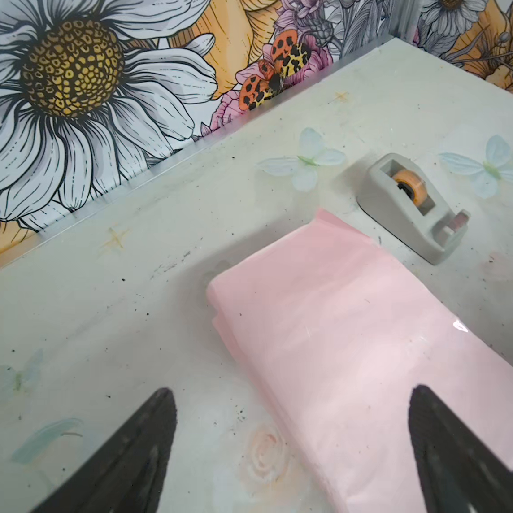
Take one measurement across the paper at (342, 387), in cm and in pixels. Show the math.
Physical span ~ 13.9 cm
Edge pixels: (282, 429), (451, 312)
Span in pixels = sqrt((451 - 282)**2 + (429 - 312)**2) = 206 px
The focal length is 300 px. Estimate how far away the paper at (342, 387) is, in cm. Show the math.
Depth = focal length * physical span / span in pixels = 300 * 13.9 / 206 = 20.2 cm
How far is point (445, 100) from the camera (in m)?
0.476
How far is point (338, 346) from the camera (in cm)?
20.8
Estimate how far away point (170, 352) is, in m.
0.287
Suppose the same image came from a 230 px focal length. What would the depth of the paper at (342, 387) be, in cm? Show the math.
Depth = focal length * physical span / span in pixels = 230 * 13.9 / 206 = 15.5 cm
